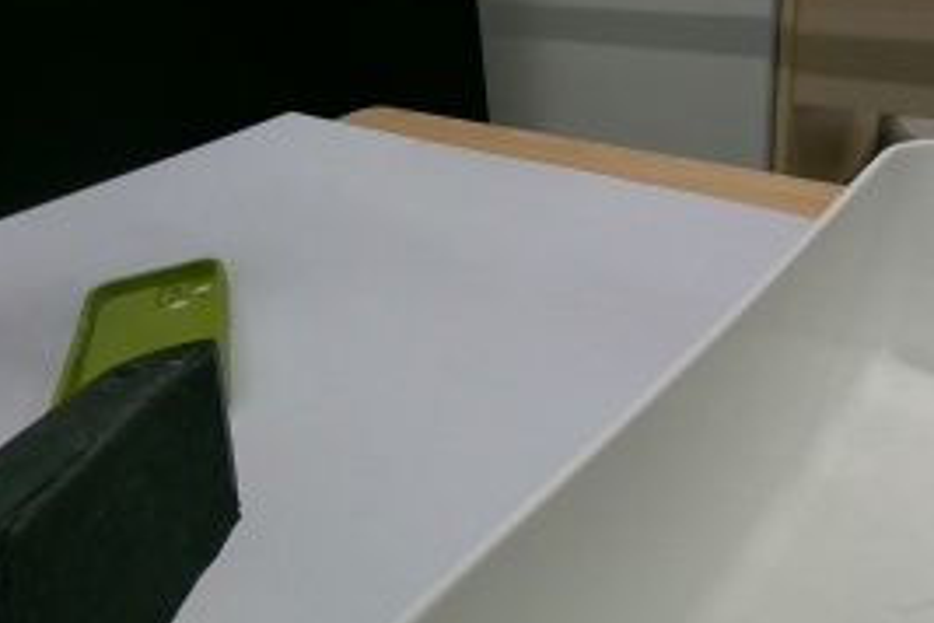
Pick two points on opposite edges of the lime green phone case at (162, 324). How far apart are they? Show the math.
True span ≈ 8.0 cm
Edges: (74, 341), (226, 313)
Span in pixels = √((226 − 74)² + (341 − 313)²) = 155 px
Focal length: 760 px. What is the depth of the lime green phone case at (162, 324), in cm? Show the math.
Depth = focal length × true span / span in pixels = 760 × 8.0 / 155 = 39.2 cm
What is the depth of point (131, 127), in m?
1.091
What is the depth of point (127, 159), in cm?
110.0
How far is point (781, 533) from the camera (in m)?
0.245
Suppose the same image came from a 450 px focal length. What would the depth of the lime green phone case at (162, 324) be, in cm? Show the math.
Depth = focal length × true span / span in pixels = 450 × 8.0 / 155 = 23.2 cm
